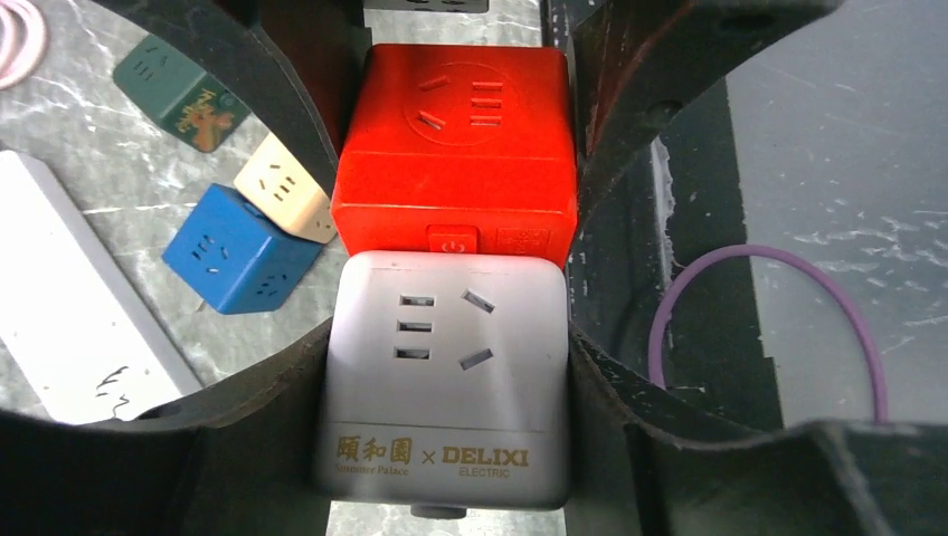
For the red plug at [455, 181] and the blue cube plug at [235, 257], which is farther from the camera?
blue cube plug
Quick check: width of the blue cube plug at [235, 257], in m? No need to be exact. Just the number.
0.08
Tell me how wide the red plug at [455, 181] is. Answer in m. No need to be exact. Just the number.
0.06
